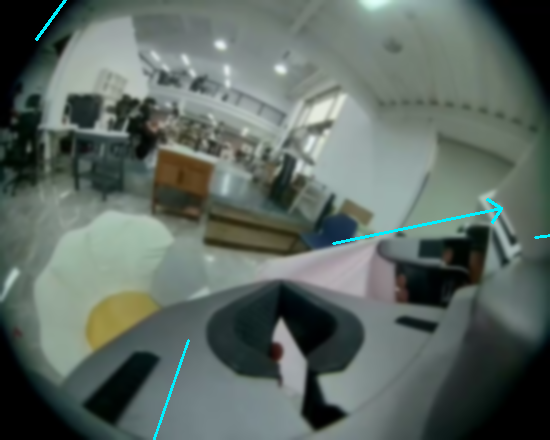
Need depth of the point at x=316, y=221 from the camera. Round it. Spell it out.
eight feet
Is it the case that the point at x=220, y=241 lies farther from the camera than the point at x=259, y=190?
no
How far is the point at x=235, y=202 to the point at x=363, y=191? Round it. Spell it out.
six feet
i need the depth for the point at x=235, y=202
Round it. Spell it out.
six feet
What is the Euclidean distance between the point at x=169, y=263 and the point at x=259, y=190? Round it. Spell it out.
eight feet
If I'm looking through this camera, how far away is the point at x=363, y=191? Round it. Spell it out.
six feet
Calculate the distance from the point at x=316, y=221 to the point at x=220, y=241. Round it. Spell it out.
six feet
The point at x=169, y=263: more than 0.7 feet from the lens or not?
yes
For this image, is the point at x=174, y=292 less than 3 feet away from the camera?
yes
